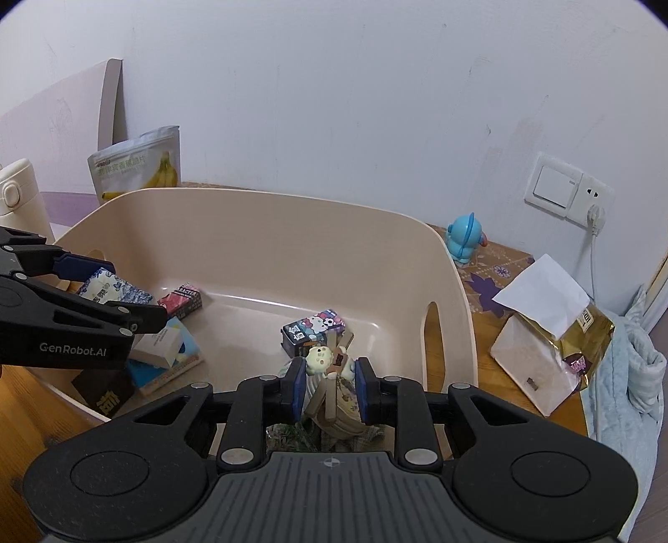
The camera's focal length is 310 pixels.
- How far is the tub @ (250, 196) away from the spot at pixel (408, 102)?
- 295 mm
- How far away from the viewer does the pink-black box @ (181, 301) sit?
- 272 mm
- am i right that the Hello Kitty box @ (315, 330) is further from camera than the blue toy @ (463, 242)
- no
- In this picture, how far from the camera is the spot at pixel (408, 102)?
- 379 mm
